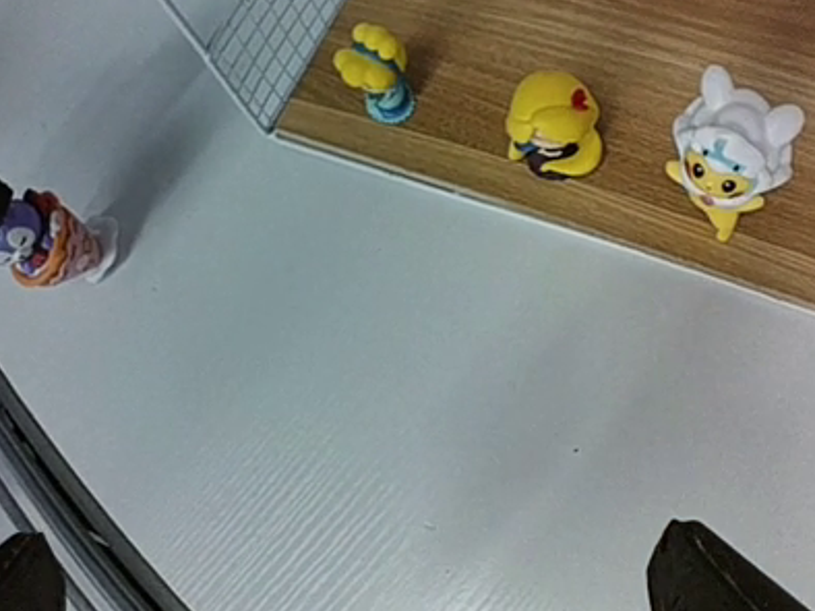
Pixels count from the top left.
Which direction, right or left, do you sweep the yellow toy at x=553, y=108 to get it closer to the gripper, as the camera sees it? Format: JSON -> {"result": "left"}
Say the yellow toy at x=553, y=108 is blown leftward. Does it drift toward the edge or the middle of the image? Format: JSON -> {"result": "the middle"}
